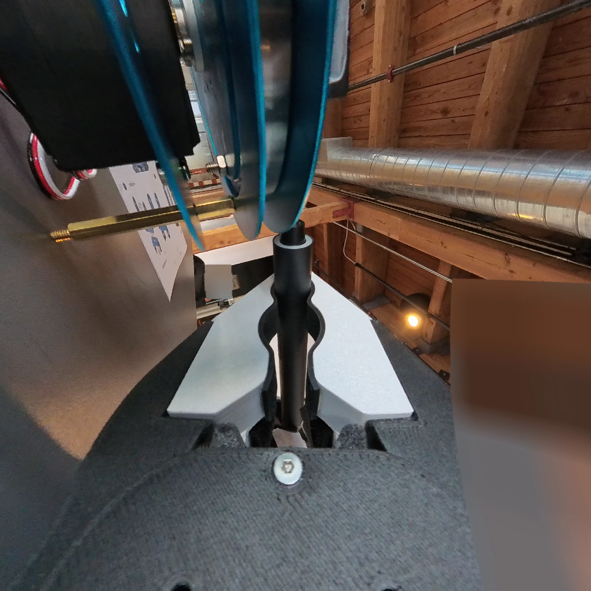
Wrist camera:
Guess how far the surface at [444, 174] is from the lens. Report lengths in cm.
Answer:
163.7cm
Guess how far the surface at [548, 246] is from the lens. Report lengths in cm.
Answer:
144.6cm
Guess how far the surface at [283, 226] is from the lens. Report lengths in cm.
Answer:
8.7cm
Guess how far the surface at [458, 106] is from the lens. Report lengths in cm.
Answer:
208.3cm
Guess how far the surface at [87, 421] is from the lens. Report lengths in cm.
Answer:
7.7cm
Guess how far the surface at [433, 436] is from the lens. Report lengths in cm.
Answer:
5.9cm
